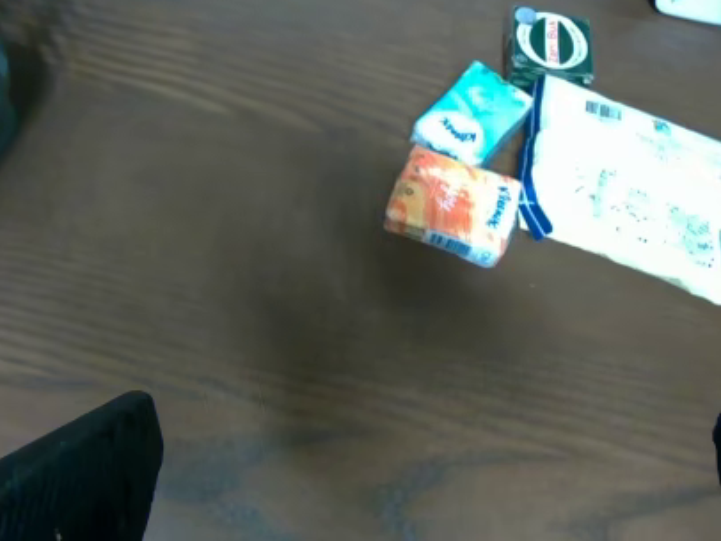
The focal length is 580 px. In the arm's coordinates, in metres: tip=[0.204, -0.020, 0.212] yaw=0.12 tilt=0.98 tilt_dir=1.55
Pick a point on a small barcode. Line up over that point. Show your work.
Small barcode: pixel (601, 109)
Where the gripper would land: (340, 501)
Gap right in the image ≈ 0.149 m
Gap up in the image ≈ 0.236 m
Image right, in the arm's axes = (cos(yaw), sin(yaw)) = (cos(0.12), sin(0.12)) = (0.993, 0.120)
Image up, in the arm's axes = (-sin(yaw), cos(yaw)) = (-0.120, 0.993)
Move = gap right * image right + gap up * image up = 0.149 * (0.993, 0.120) + 0.236 * (-0.120, 0.993) = (0.120, 0.252) m
Target = tip + move = (0.204, -0.020) + (0.120, 0.252) = (0.324, 0.232) m
Length of the move = sqrt(0.120^2 + 0.252^2) = 0.279 m
Lined up to begin with (within 0.02 m)? 0.279 >= 0.02, so no
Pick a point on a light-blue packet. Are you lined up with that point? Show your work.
Light-blue packet: pixel (467, 125)
Where the gripper would land: (340, 501)
Gap right in the image ≈ 0.060 m
Gap up in the image ≈ 0.217 m
Image right, in the arm's axes = (cos(yaw), sin(yaw)) = (cos(0.12), sin(0.12)) = (0.993, 0.120)
Image up, in the arm's axes = (-sin(yaw), cos(yaw)) = (-0.120, 0.993)
Move = gap right * image right + gap up * image up = 0.060 * (0.993, 0.120) + 0.217 * (-0.120, 0.993) = (0.034, 0.223) m
Target = tip + move = (0.204, -0.020) + (0.034, 0.223) = (0.238, 0.203) m
Length of the move = sqrt(0.034^2 + 0.223^2) = 0.226 m
Lined up (within 0.02 m)? 0.226 >= 0.02, so no
